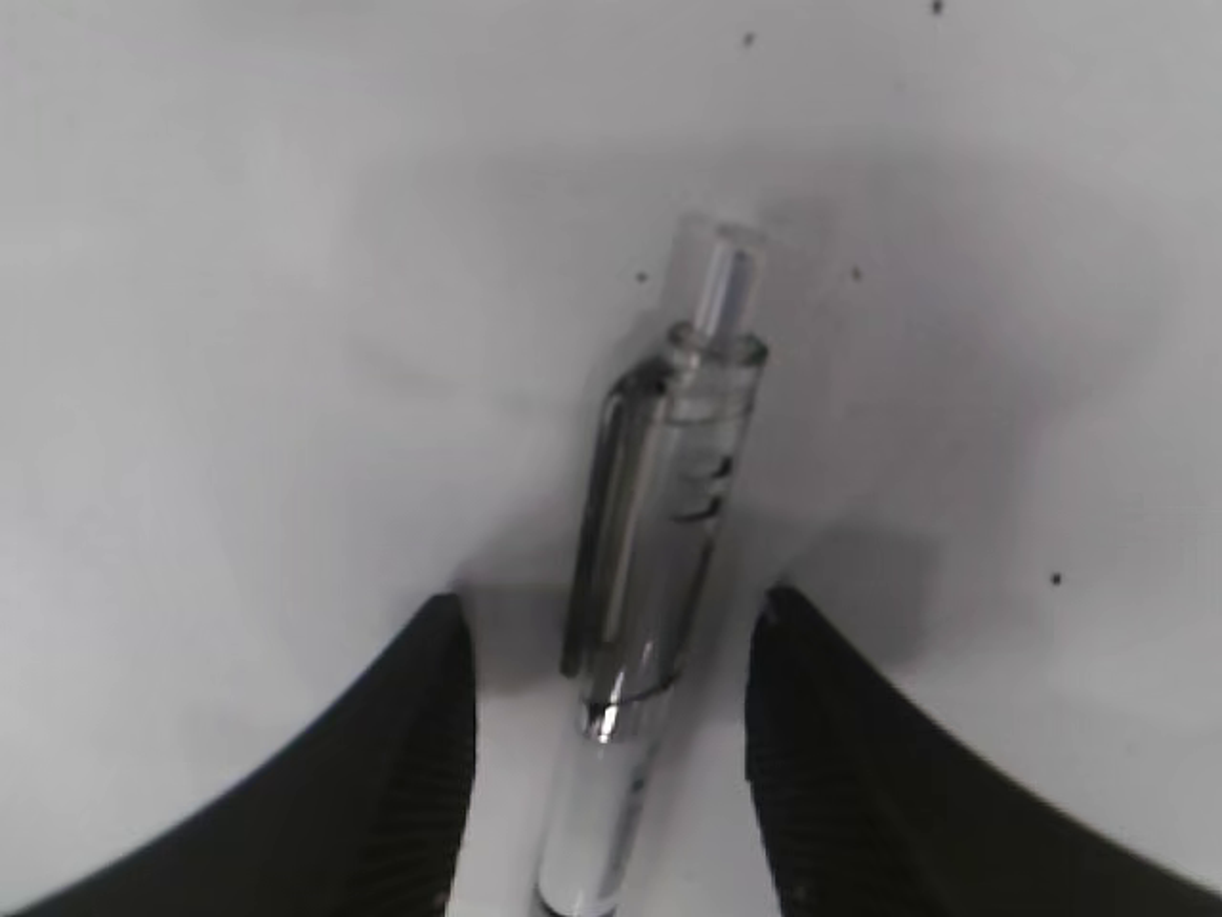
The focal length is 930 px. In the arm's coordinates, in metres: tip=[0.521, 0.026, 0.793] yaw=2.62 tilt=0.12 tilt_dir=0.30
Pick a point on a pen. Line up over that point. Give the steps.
Pen: at (659, 574)
Spot straight below the gripper: (606, 620)
Offset right in the picture ≈ 0.007 m
Offset up in the picture ≈ 0.016 m
Picture right, in the arm's axes = (cos(yaw), sin(yaw)) = (cos(2.62), sin(2.62)) = (-0.867, 0.498)
Picture up, in the arm's axes = (-sin(yaw), cos(yaw)) = (-0.498, -0.867)
Move = offset right × picture right + offset up × picture up = 0.007 × (-0.867, 0.498) + 0.016 × (-0.498, -0.867) = (-0.014, -0.010) m
New position = tip + move = (0.521, 0.026) + (-0.014, -0.010) = (0.507, 0.016) m
Distance to move = √((-0.014)² + (-0.010)²) = 0.017 m
Lined up to begin with (within 0.02 m)? 0.017 < 0.02, so yes
